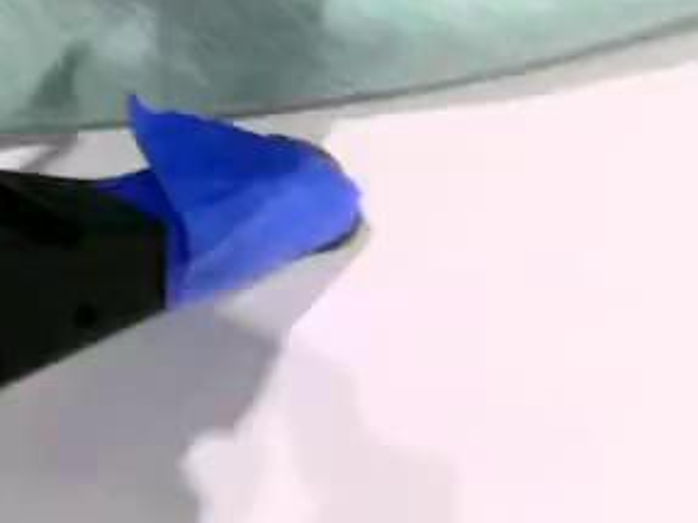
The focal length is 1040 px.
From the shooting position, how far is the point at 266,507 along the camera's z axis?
0.147m

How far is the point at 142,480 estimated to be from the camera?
6.06 inches

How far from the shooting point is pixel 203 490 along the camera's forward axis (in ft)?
0.494

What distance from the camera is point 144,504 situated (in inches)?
6.03

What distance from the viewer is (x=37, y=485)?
0.159m
